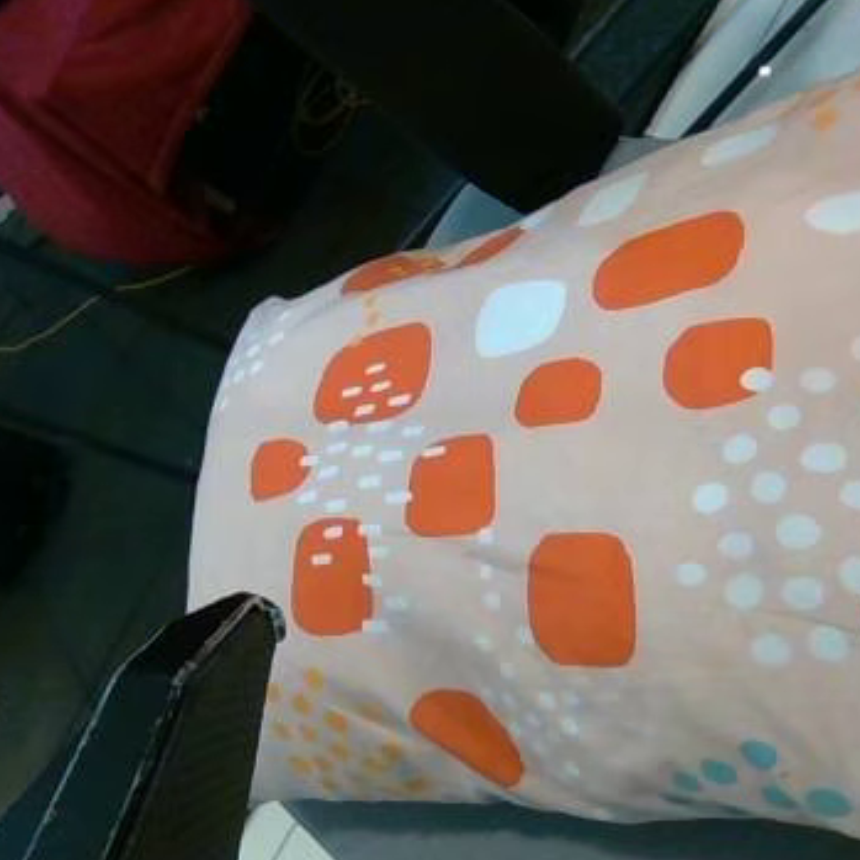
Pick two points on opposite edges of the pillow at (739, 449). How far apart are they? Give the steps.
True size ≈ 35.5 cm
Endpoints: (739, 124), (739, 814)
Size in pixels = 814 - 124 = 690 px
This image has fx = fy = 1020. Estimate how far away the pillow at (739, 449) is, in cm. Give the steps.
Distance from the camera = focal length · true size / size in pixels = 1020 · 35.5 / 690 = 52.5 cm
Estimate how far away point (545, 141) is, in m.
0.748
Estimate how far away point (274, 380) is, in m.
0.700
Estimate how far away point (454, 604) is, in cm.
52.4
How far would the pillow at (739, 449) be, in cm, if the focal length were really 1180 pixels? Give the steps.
Distance from the camera = focal length · true size / size in pixels = 1180 · 35.5 / 690 = 60.7 cm
